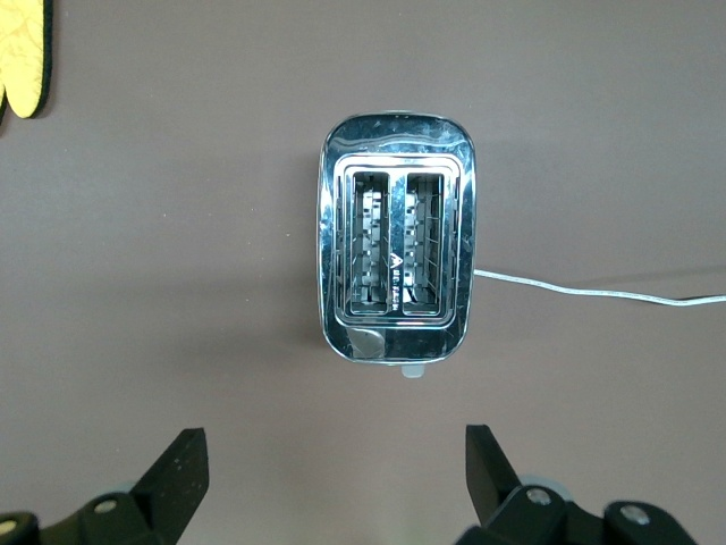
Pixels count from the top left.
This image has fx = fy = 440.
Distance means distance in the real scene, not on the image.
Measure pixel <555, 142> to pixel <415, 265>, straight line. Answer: 27.7cm
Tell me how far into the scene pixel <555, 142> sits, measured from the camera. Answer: 58.3cm
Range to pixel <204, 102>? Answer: 58.5cm
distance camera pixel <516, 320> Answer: 62.0cm
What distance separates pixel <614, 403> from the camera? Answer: 63.4cm
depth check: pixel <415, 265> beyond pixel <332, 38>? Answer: No
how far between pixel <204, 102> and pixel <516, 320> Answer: 52.2cm
